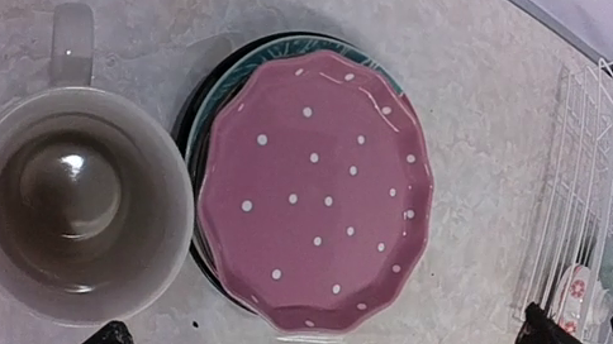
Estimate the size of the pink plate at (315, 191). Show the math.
Real span ~ 18.7 cm
Edge pixels: (312, 328), (318, 51)
Span in pixels = sqrt((318 - 312)**2 + (328 - 51)**2) = 277 px
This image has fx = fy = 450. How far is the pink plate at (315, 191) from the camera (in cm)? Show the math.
Distance from the camera = focal length * real span / span in pixels = 450 * 18.7 / 277 = 30.4 cm
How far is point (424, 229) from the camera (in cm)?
34.5
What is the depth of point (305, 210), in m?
0.298
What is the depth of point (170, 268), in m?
0.165
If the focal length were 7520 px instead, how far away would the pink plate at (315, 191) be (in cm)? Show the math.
Distance from the camera = focal length * real span / span in pixels = 7520 * 18.7 / 277 = 507.7 cm
